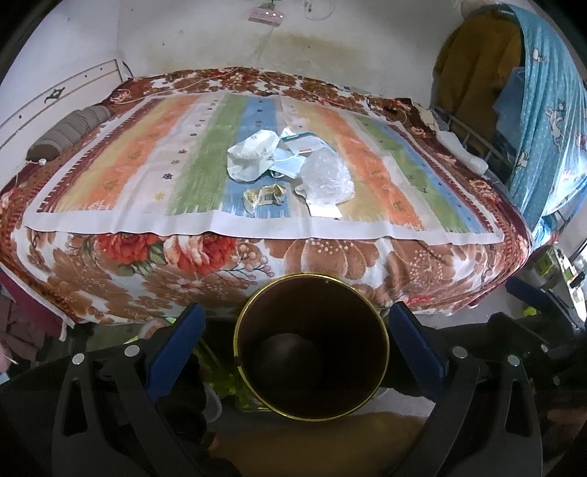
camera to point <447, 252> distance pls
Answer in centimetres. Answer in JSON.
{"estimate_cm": 43.5}
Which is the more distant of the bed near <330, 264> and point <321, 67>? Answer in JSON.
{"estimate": "point <321, 67>"}
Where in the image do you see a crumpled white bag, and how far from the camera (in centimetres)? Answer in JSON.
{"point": [253, 156], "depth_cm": 40.8}
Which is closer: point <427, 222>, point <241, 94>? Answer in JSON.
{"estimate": "point <427, 222>"}
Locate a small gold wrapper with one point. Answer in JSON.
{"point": [264, 196]}
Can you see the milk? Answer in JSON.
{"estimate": false}
